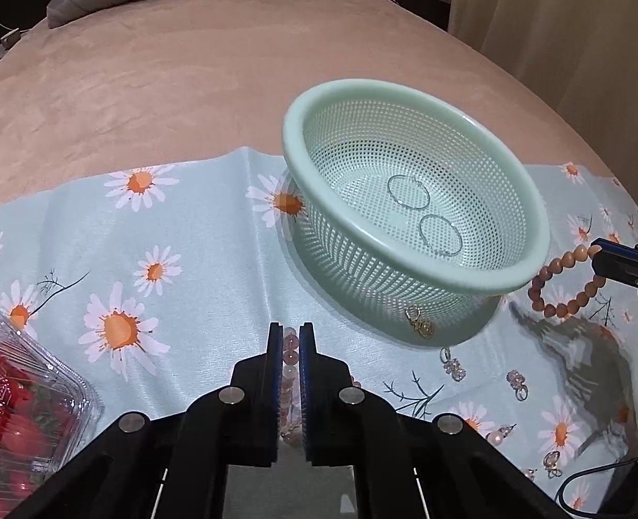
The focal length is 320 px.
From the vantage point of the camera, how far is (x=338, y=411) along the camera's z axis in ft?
0.26

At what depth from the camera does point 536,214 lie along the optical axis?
0.667 ft

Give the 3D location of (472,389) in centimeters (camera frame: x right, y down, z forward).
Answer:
(11.2, 9.2, 19.8)

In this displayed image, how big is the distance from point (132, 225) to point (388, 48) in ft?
1.87

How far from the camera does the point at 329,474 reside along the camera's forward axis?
6.01 inches

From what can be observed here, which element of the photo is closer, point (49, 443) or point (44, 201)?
point (49, 443)

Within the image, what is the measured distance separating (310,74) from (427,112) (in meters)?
0.20

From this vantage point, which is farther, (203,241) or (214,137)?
(214,137)

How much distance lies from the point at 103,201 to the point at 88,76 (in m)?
0.33

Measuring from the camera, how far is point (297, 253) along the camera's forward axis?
0.22 meters

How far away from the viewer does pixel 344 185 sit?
0.903 ft

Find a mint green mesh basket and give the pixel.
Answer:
[399,120]

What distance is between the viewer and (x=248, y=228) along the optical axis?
225 mm

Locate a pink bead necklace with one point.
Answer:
[289, 357]

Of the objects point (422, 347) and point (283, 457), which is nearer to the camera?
point (283, 457)

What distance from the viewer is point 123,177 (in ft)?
0.77

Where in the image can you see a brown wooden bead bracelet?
[560, 289]

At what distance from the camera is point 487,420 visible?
18.5 cm

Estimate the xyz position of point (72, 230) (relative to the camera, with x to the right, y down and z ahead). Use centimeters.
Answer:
(-19.6, -2.3, 20.1)

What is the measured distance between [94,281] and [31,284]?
64mm
